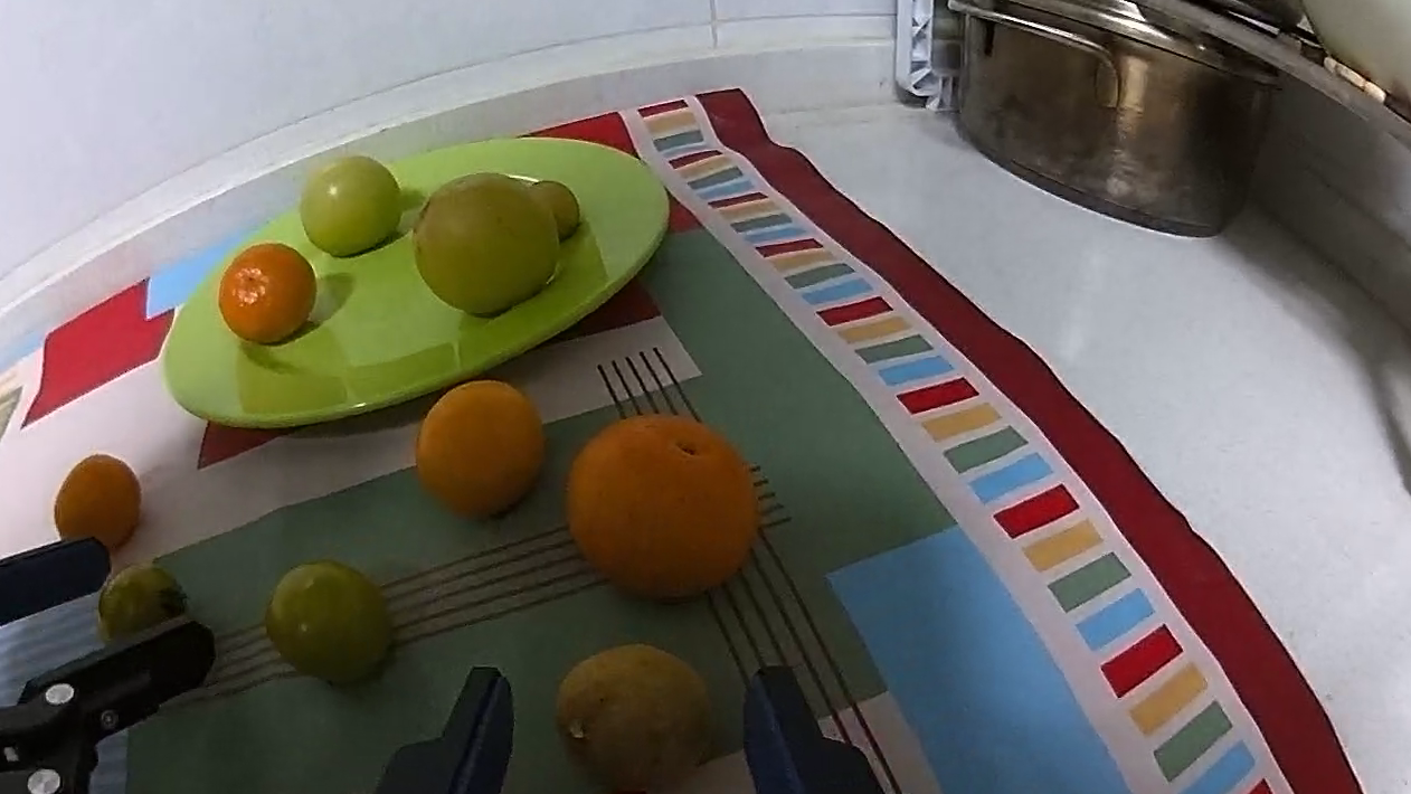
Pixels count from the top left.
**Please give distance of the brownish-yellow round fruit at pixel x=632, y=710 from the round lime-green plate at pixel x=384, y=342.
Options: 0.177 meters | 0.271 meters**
0.177 meters

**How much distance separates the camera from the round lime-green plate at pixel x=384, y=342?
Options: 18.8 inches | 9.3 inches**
9.3 inches

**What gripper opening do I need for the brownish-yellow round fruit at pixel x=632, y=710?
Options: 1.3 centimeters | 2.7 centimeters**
2.7 centimeters

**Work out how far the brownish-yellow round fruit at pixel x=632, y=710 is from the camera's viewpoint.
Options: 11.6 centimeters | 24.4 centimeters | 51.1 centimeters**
11.6 centimeters

